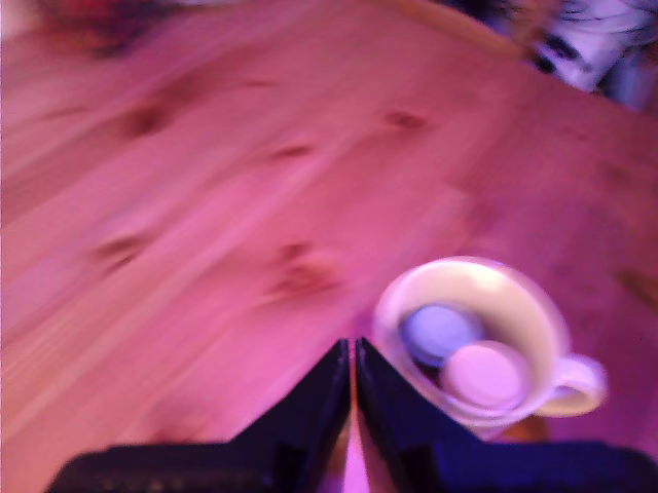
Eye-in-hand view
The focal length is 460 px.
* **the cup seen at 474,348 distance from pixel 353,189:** 18.0 cm
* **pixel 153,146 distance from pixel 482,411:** 32.9 cm
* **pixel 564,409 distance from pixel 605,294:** 12.7 cm
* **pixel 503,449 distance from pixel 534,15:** 57.3 cm
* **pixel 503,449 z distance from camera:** 5.4 cm
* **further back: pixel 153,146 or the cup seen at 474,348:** Pixel 153,146
